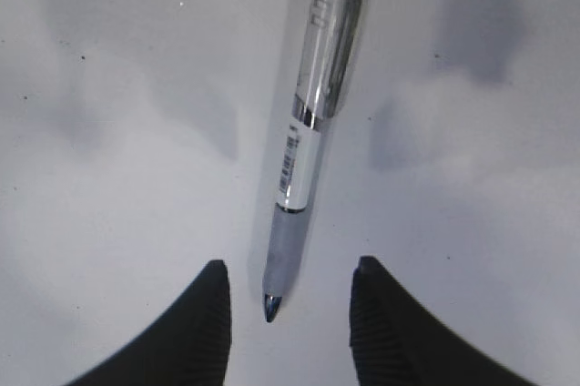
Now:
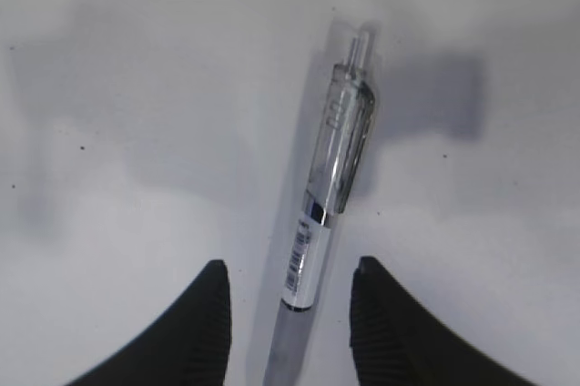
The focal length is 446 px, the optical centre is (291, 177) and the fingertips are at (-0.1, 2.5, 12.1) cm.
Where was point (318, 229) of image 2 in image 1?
[308, 133]
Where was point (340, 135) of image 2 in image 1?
[326, 33]
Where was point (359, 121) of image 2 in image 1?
[345, 19]
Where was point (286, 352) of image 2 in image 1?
[282, 253]
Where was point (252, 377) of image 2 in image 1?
[253, 278]
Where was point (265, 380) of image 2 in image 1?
[264, 276]
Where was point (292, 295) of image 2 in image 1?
[285, 197]
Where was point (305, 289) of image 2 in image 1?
[297, 192]
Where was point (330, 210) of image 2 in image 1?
[318, 114]
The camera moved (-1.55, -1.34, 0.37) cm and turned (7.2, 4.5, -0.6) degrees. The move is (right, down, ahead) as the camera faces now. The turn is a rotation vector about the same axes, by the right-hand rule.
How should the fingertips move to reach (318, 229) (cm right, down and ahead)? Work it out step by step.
In image 1: (308, 133)
Lens distortion: small
With the camera's turn undone = (308, 133) rotated by (-7.2, -4.5, 0.6) degrees = (273, 189)
Disparity in x = 273 − 318 = -45 px
Pixels from centre = 273 − 291 = -18 px
Depth = (focal length × move right − pixels from centre × move ahead) / disparity = (446 × (-1.55) − (-18) × 0.37) / (-45) = (-691.3 − (-6.66)) / (-45) = -684.64 / (-45) = 15.2 cm
Right of the camera = (x − centre x) × depth / focal length = (318 − 291) × 15.2 / 446 = 0.9 cm
Down from the camera = (y − centre y) × depth / focal length = (229 − 177) × 15.2 / 446 = 1.8 cm
From the fingertips = (right, down, depth) − fingertips = (0.9, 1.8, 15.2) − (-0.1, 2.5, 12.1) = (1.0, -0.7, 3.1) cm
Between the fingers? no
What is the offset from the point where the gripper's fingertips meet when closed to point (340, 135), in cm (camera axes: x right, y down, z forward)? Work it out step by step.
In image 1: (326, 33)
Lens distortion: small
With the camera's turn undone = (326, 33) rotated by (-7.2, -4.5, 0.6) degrees = (291, 93)
Disparity in x = 291 − 340 = -49 px
Pixels from centre = 291 − 291 = 0 px
Depth = (focal length × move right − pixels from centre × move ahead) / disparity = (446 × (-1.55) − 0 × 0.37) / (-49) = (-691.3 − 0) / (-49) = -691.3 / (-49) = 14.1 cm
Right of the camera = (x − centre x) × depth / focal length = (340 − 291) × 14.1 / 446 = 1.5 cm
Down from the camera = (y − centre y) × depth / focal length = (135 − 177) × 14.1 / 446 = -1.3 cm
From the fingertips = (right, down, depth) − fingertips = (1.5, -1.3, 14.1) − (-0.1, 2.5, 12.1) = (1.6, -3.8, 2.0) cm
Between the fingers? no
